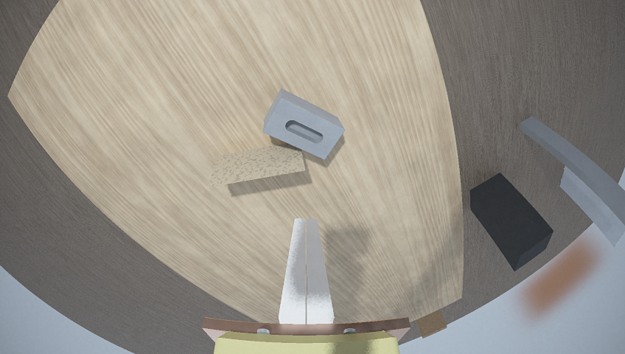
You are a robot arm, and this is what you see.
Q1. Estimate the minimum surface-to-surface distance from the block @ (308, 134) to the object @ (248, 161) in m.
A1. 0.008 m.

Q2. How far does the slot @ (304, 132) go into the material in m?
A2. 0.013 m.

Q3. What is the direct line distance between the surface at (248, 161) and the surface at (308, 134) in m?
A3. 0.087 m.

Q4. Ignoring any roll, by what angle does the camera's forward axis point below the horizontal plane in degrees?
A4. 54 deg.

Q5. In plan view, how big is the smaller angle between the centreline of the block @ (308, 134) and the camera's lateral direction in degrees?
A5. 31 deg.

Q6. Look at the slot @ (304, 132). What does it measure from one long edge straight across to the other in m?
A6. 0.015 m.

